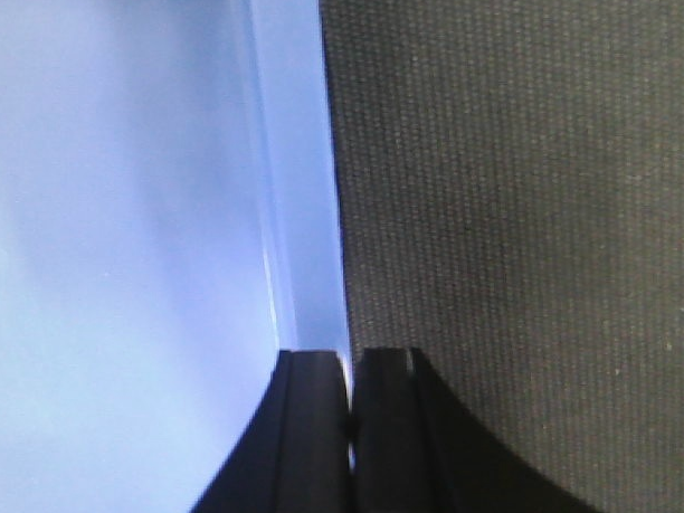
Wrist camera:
Would you say the point at [321, 396] or the point at [48, 6] is farther from the camera?
Answer:
point at [48, 6]
Would you say the point at [471, 426] or the point at [537, 298] is farther from the camera?
Answer:
point at [537, 298]
Would you say the point at [643, 382] or the point at [620, 97] is farther from the camera?
Answer:
point at [643, 382]
Distance between the point at [471, 426] and the point at [537, 298] please
I need it in centimetres. Just the number.
Answer:
8.1
